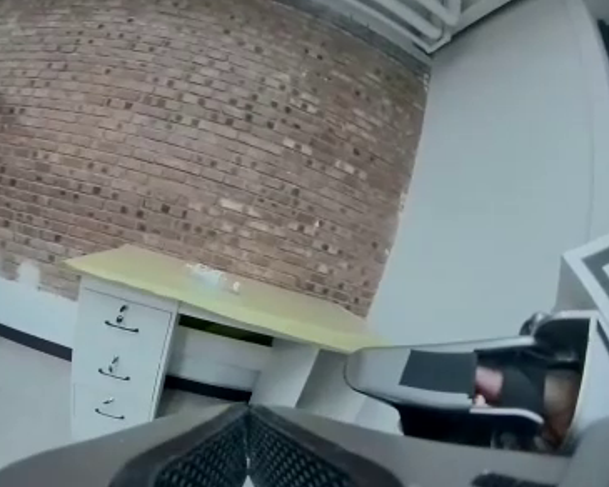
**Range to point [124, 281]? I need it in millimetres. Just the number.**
558

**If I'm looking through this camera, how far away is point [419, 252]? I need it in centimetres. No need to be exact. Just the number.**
146

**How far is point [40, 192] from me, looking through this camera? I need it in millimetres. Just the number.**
874

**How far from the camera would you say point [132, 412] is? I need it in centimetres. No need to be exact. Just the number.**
64

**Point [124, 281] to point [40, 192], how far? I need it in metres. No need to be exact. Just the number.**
1.00

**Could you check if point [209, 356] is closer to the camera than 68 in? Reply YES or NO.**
YES.

